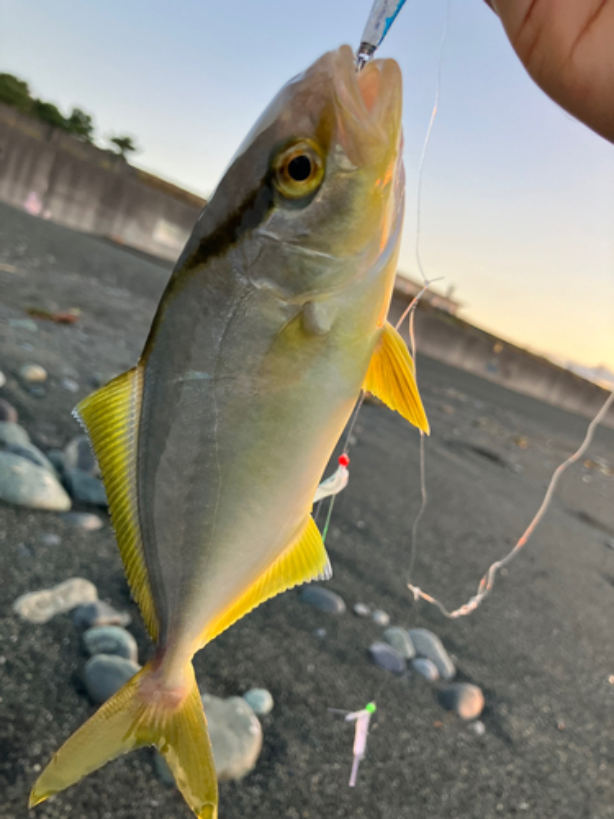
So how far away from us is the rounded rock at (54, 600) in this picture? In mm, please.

approx. 674 mm

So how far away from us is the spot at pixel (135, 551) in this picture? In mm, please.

approx. 474 mm

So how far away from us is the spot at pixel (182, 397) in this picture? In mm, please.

approx. 422 mm

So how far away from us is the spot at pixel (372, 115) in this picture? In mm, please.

approx. 400 mm

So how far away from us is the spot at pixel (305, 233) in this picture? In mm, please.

approx. 403 mm

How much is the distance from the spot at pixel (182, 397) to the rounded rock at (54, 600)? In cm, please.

approx. 34.6 cm

